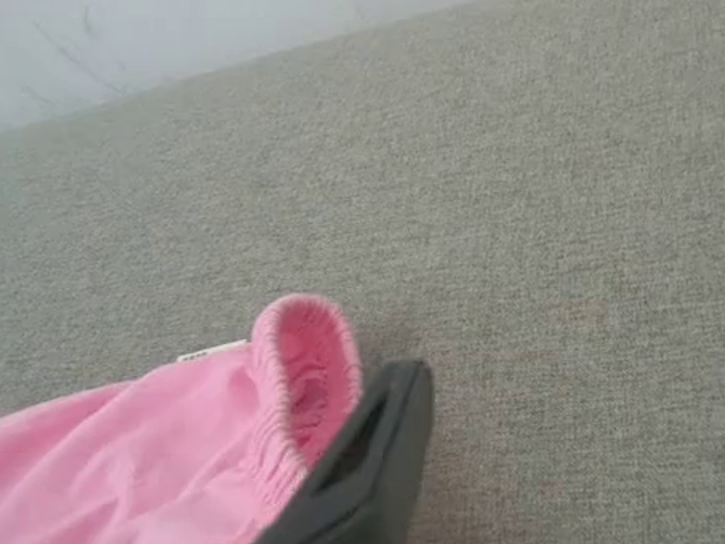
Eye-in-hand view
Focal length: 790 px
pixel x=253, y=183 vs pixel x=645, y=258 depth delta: 13 cm.
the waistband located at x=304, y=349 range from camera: 23 cm.
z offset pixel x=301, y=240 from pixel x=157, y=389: 5 cm.
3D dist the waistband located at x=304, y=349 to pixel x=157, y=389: 5 cm.
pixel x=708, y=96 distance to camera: 25 cm.
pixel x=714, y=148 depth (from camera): 24 cm.
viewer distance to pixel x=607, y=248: 23 cm.
